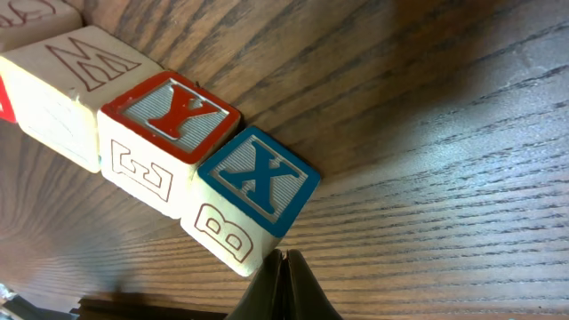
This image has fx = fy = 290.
Operator: how wide is the block at (253, 185), more than 2.3 inches?
Robot: no
Operator: If I'm looking through this camera, how far away is the block at (253, 185)?
Robot: 3.4 inches
